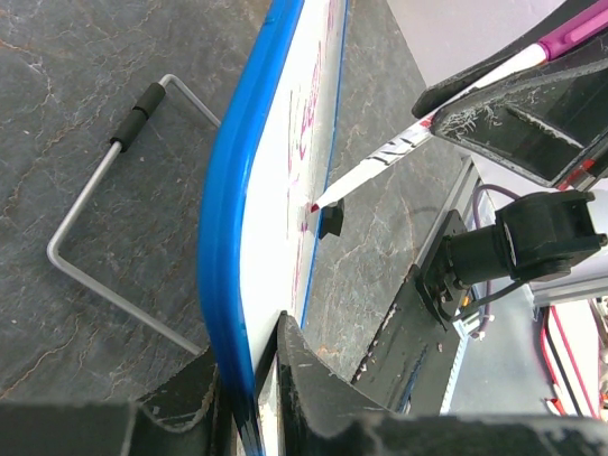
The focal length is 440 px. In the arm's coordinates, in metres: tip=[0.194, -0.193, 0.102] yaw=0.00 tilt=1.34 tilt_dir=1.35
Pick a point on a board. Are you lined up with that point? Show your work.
Board: at (241, 213)
Spot straight below the gripper: (124, 366)
Offset right in the picture: about -0.061 m, ignoring height (the point only appears right of the landing spot because of the viewpoint)
Offset up in the picture: about -0.007 m, ignoring height (the point only appears above the landing spot because of the viewpoint)
Picture right, in the arm's axes = (cos(yaw), sin(yaw)) = (cos(0.00), sin(0.00)) = (1.000, 0.000)
Picture up, in the arm's axes = (-sin(yaw), cos(yaw)) = (0.000, 1.000)
Move = offset right * picture right + offset up * picture up = -0.061 * (1.000, 0.000) + (-0.007) * (0.000, 1.000) = (-0.061, -0.007) m
New position = tip + move = (0.194, -0.193) + (-0.061, -0.007) = (0.133, -0.200) m
Distance to move = sqrt((-0.061)^2 + (-0.007)^2) = 0.061 m
Lined up (within 0.02 m)? 0.061 >= 0.02, so no
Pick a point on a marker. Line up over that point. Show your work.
Marker: at (561, 45)
Spot straight below the gripper: (124, 366)
Offset right in the picture: about 0.100 m
Offset up in the picture: about 0.128 m
Picture right, in the arm's axes = (cos(yaw), sin(yaw)) = (cos(0.00), sin(0.00)) = (1.000, 0.000)
Picture up, in the arm's axes = (-sin(yaw), cos(yaw)) = (0.000, 1.000)
Move = offset right * picture right + offset up * picture up = 0.100 * (1.000, 0.000) + 0.128 * (0.000, 1.000) = (0.100, 0.128) m
New position = tip + move = (0.194, -0.193) + (0.100, 0.128) = (0.294, -0.065) m
Distance to move = sqrt(0.100^2 + 0.128^2) = 0.162 m
Already lined up (within 0.02 m)? 0.162 >= 0.02, so no
